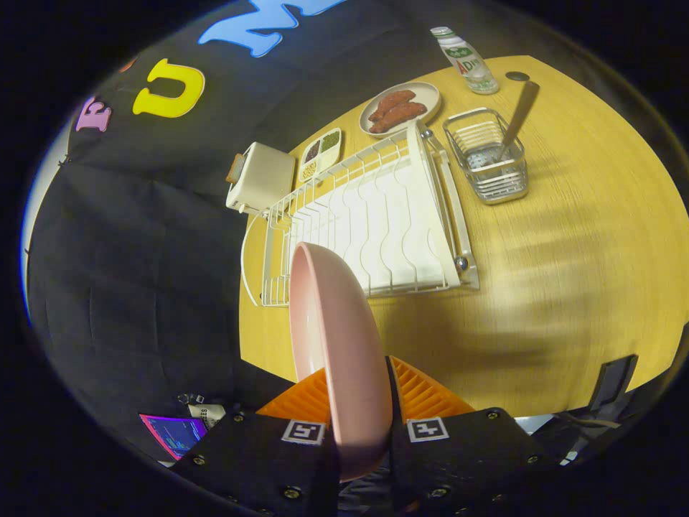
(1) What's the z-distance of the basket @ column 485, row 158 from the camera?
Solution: 251 mm
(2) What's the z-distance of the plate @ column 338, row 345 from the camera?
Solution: 86 mm
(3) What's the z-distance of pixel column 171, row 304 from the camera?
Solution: 832 mm
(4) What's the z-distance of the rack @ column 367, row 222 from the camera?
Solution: 390 mm
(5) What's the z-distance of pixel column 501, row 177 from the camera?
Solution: 211 mm
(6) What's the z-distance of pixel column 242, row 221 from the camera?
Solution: 1178 mm
